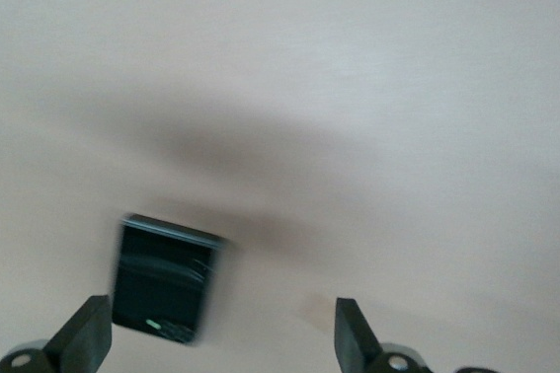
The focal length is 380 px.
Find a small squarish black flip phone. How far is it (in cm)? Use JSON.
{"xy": [166, 283], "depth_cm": 27.1}
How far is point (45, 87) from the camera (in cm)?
27.5
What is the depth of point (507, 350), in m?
0.270
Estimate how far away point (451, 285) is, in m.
0.267
